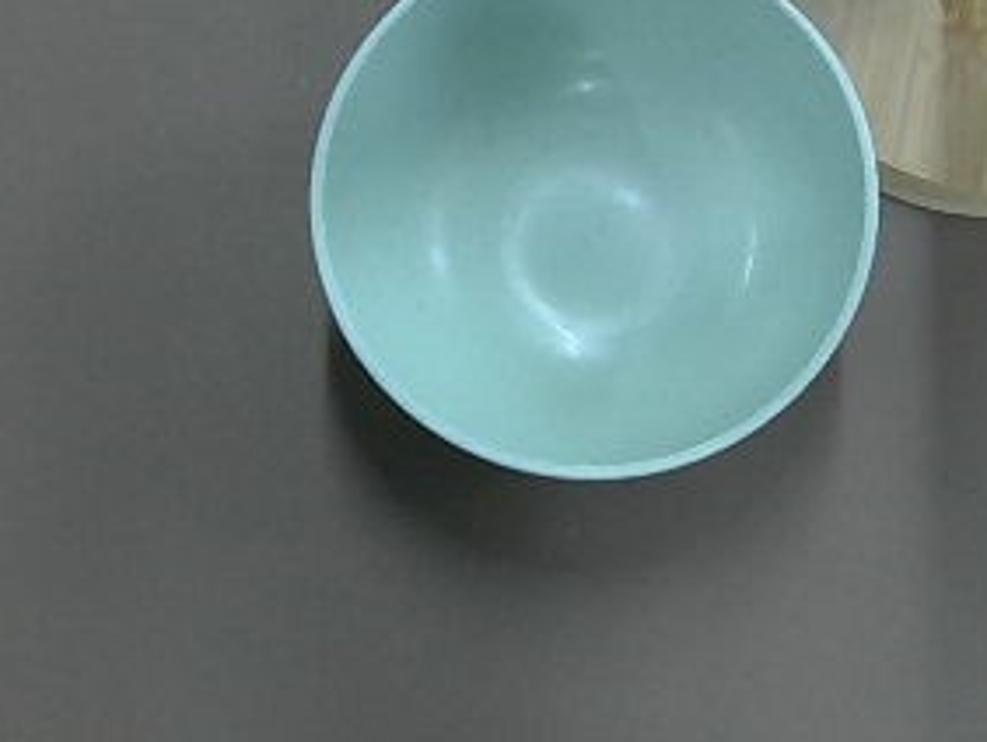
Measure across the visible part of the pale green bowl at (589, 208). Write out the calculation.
True size ≈ 13.5 cm
Edges: (309, 204), (876, 204)
Size in the image = 876 − 309 = 567 px
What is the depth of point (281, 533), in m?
0.425
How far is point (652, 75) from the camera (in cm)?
42.7
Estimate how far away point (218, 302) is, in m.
0.438
